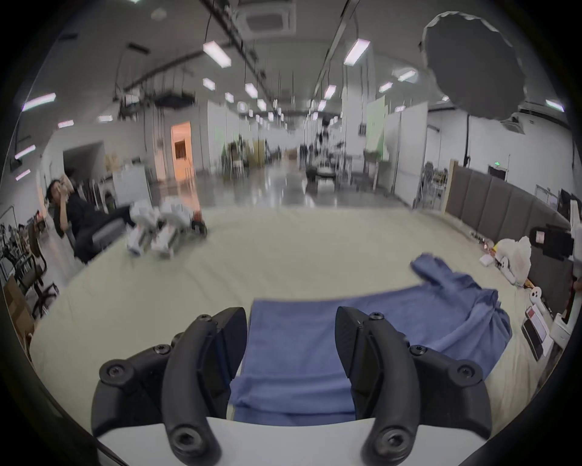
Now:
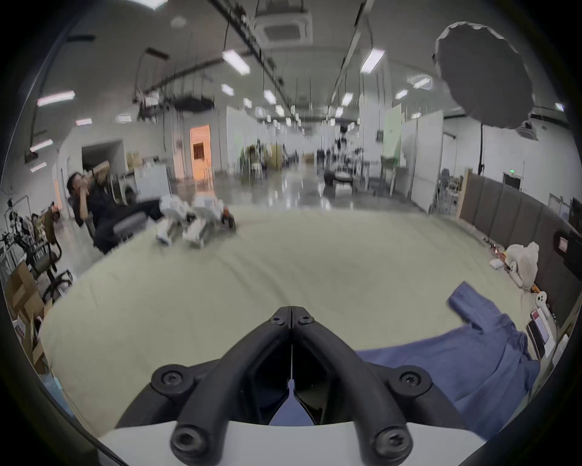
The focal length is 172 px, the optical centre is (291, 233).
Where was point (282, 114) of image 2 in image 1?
[264, 108]
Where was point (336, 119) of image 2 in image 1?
[319, 113]
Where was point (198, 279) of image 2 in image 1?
[165, 293]
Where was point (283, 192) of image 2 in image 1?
[267, 190]
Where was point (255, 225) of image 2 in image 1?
[228, 229]
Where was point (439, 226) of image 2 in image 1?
[424, 222]
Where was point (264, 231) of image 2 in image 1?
[236, 235]
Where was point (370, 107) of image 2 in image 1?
[353, 100]
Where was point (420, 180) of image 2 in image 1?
[403, 174]
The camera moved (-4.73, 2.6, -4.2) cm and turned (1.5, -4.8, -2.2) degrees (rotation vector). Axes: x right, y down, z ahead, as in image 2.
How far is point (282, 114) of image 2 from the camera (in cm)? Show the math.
Same point in image 1: (264, 108)
Lens distortion: too large to triangulate
Estimated depth ≈ 597.4 cm
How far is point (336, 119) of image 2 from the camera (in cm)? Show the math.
Same point in image 1: (319, 113)
Lens distortion: too large to triangulate
Estimated depth ≈ 584.6 cm
